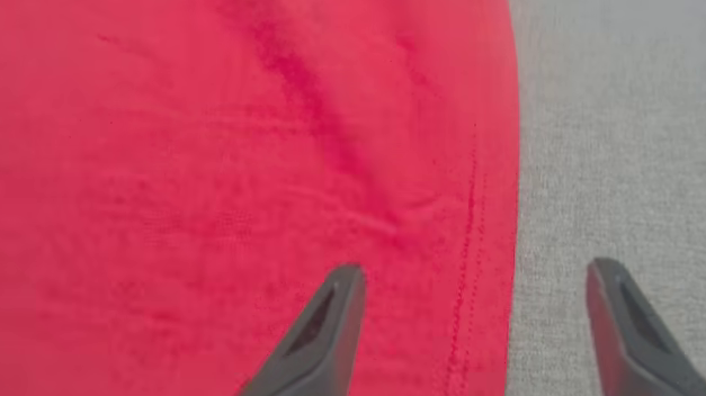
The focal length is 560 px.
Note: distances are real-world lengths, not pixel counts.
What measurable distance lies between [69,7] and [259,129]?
137 mm

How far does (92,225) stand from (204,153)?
0.044 metres

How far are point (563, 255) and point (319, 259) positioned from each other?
79 mm

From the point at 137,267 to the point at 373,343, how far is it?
0.083m

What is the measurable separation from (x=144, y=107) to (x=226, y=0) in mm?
67

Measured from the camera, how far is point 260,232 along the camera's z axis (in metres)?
0.194

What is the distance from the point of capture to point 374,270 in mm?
178

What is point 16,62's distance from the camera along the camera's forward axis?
0.898ft

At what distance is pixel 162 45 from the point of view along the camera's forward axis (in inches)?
10.35

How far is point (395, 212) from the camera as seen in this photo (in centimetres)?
18.8

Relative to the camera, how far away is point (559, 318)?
160mm

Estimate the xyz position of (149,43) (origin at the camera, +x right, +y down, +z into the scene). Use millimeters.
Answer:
(-86, -66, 266)

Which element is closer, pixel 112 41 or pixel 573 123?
pixel 573 123

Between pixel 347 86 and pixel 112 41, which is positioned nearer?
pixel 347 86

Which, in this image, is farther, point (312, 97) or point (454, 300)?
point (312, 97)

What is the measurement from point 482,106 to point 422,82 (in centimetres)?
2.6

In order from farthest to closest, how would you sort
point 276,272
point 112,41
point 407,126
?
point 112,41, point 407,126, point 276,272

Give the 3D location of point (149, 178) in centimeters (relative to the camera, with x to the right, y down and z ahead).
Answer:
(-7.1, -0.6, 21.7)

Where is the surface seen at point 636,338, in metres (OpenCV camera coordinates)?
(0.043, 0.021, 0.077)

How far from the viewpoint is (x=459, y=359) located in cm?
15.8

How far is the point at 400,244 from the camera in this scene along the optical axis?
182 millimetres

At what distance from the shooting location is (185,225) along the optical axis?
0.662 ft

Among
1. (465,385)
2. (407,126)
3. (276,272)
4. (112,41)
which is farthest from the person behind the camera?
(112,41)
